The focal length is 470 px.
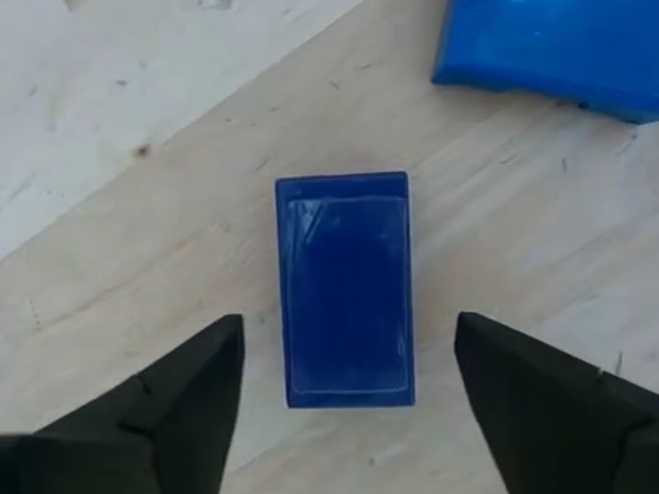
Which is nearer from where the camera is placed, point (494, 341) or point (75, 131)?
point (494, 341)

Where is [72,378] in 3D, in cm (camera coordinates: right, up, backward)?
(-8.4, -4.3, -14.9)

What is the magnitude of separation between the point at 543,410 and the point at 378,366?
53 millimetres

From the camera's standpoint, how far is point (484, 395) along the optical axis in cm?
9.4

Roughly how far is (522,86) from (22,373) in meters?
0.175

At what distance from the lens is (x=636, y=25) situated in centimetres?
12.2

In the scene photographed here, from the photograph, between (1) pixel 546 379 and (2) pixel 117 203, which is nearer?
(1) pixel 546 379

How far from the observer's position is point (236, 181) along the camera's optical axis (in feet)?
0.469

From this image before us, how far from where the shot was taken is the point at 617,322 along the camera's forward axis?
14.6 cm

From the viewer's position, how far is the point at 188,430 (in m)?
0.070

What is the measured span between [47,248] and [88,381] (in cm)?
4.5

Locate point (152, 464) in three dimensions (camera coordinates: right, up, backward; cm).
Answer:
(-2.2, -2.7, -5.8)

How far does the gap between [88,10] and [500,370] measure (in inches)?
5.89

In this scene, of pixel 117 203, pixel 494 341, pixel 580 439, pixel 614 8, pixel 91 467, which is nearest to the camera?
pixel 91 467

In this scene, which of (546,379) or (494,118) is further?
(494,118)

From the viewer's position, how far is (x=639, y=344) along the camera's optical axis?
147 mm

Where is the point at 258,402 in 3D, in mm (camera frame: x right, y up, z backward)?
(-23, -50, -149)

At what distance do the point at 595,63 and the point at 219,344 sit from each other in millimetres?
116

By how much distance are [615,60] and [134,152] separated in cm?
13.5

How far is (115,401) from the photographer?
0.065m

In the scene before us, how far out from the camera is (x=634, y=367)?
0.147m

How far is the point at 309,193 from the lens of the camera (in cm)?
12.1

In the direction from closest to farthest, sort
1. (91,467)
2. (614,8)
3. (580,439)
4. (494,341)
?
1. (91,467)
2. (580,439)
3. (494,341)
4. (614,8)
